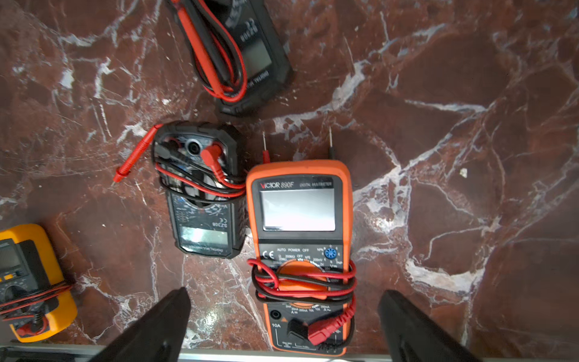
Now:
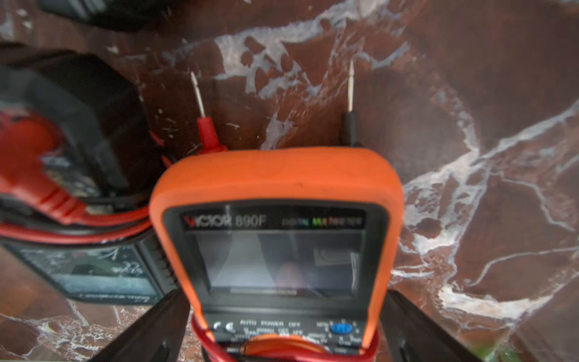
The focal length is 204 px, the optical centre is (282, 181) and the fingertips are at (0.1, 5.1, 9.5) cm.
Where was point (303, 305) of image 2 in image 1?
[310, 236]
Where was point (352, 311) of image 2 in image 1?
[335, 240]
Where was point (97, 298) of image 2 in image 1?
[195, 250]
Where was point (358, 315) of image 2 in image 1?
[338, 243]
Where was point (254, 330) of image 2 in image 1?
[284, 256]
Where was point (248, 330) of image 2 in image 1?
[281, 256]
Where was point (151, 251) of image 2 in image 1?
[235, 211]
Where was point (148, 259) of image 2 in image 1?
[232, 217]
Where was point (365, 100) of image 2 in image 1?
[338, 143]
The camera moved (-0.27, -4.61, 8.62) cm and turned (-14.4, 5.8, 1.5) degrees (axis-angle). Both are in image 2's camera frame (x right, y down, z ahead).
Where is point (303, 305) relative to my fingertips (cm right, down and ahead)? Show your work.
Match in image 1: (310, 236)
Lens distortion: small
Corrected for the turn = (310, 236) rotated by (14.4, -5.8, -1.5) degrees = (289, 183)
Disparity in y = 183 - 305 = -122 px
Pixels from centre = 183 - 181 = 2 px
Depth = (focal length * move down - pixels from centre * move ahead) / disparity = (204 * (-4.61) - 2 * 8.62) / (-122) = (-940.44 - 17.24) / (-122) = -957.68 / (-122) = 7.8 cm
Right of the camera ~ 0.8 cm
Down from the camera ~ 4.4 cm
From the fingertips = (right, down, depth) - fingertips = (0.8, 4.4, 7.8) - (0.1, 5.1, 9.5) = (0.7, -0.7, -1.7) cm
If I closed now, would that point be between the fingertips? maybe
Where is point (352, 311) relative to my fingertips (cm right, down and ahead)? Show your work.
Match in image 1: (335, 240)
Lens distortion: small
Corrected for the turn = (335, 240) rotated by (14.4, -5.8, -1.5) degrees = (313, 185)
Disparity in y = 185 - 311 = -126 px
Pixels from centre = 185 - 181 = 4 px
Depth = (focal length * move down - pixels from centre * move ahead) / disparity = (204 * (-4.61) - 4 * 8.62) / (-126) = (-940.44 - 34.48) / (-126) = -974.92 / (-126) = 7.7 cm
Right of the camera ~ 2.7 cm
Down from the camera ~ 4.6 cm
From the fingertips = (right, down, depth) - fingertips = (2.7, 4.6, 7.7) - (0.1, 5.1, 9.5) = (2.6, -0.5, -1.8) cm
If I closed now, would that point be between the fingertips? maybe
